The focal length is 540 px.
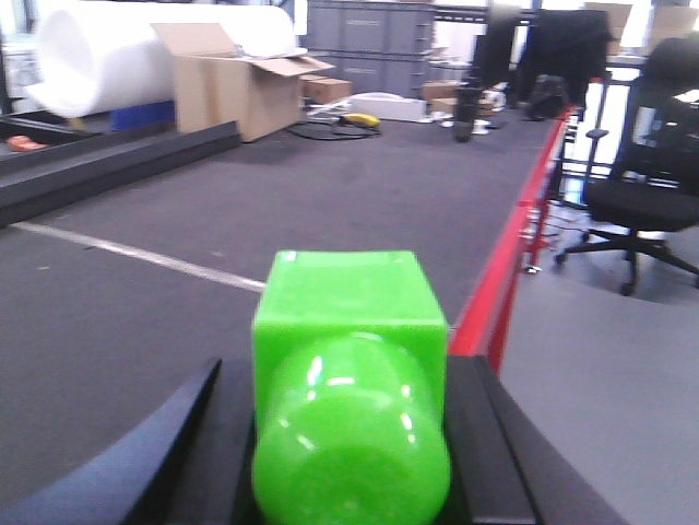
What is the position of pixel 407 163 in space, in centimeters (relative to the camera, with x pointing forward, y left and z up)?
(152.6, -20.6, 21.0)

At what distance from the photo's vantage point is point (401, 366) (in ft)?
0.288

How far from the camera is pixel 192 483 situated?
0.274 ft

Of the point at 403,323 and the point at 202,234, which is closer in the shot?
the point at 403,323

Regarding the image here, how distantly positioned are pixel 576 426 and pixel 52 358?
2.193m

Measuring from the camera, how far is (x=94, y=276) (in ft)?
2.736

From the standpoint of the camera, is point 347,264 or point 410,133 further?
point 410,133

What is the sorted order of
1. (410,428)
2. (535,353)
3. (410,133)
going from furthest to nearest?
(535,353)
(410,133)
(410,428)

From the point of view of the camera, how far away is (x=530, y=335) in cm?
287.8

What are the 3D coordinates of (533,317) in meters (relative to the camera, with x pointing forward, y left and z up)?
(3.033, -1.110, -0.447)

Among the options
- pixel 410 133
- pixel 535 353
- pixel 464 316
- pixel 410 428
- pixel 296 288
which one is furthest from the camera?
pixel 535 353

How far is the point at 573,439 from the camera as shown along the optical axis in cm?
219.4

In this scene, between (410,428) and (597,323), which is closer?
(410,428)

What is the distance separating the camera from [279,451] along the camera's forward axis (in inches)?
3.14

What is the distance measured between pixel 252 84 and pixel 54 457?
3.627 ft

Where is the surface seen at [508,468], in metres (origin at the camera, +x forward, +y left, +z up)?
(0.084, -0.027, -0.036)

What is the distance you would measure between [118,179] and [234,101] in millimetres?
467

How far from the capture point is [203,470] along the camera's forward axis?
8.6 cm

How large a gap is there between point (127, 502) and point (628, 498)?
7.628 ft

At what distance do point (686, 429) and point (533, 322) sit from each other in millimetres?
890

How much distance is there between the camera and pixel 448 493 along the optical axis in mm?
85

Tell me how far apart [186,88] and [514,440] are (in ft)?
5.183

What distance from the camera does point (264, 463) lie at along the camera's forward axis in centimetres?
8.1
